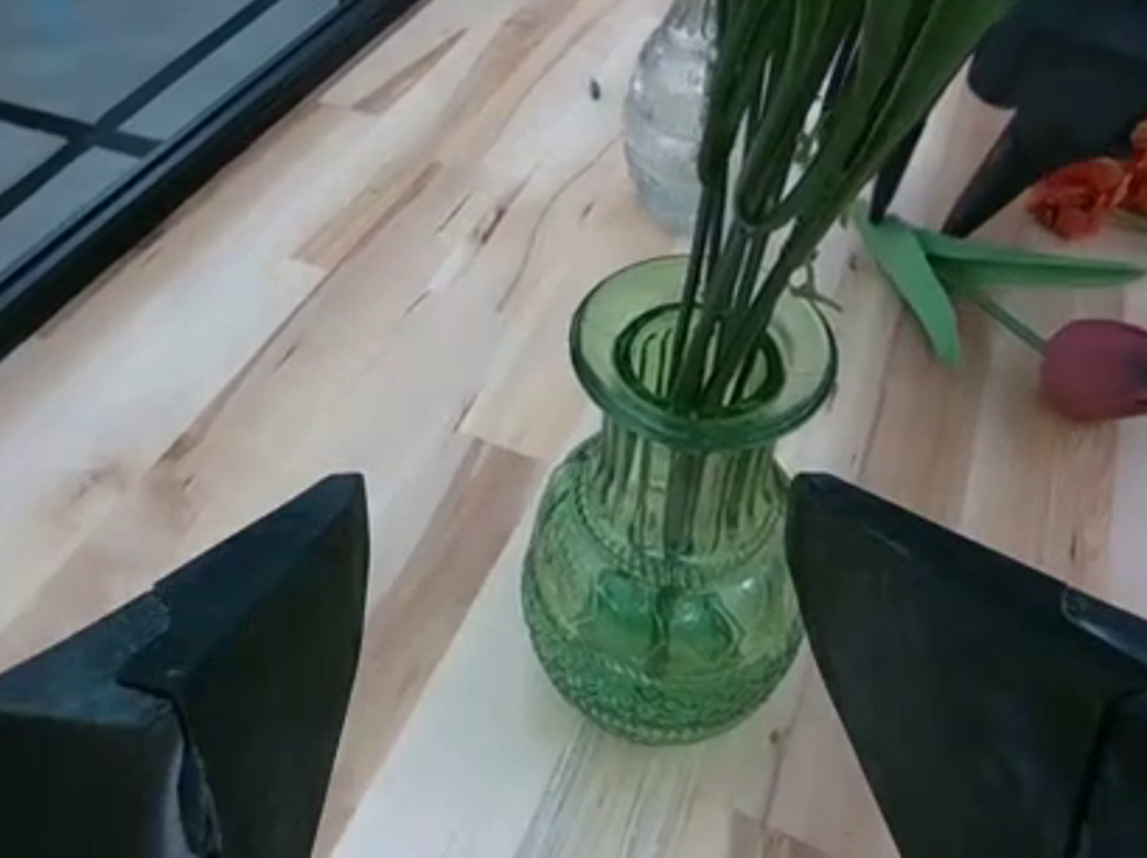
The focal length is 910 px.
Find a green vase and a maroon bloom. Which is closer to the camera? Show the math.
Green vase: at (663, 618), depth ≈ 20.9 cm
Maroon bloom: at (1117, 371), depth ≈ 30.1 cm
Compare the depths: 20.9 < 30.1
Closer to the camera: green vase
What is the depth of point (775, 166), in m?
0.119
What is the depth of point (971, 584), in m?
0.075
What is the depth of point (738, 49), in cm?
10.7
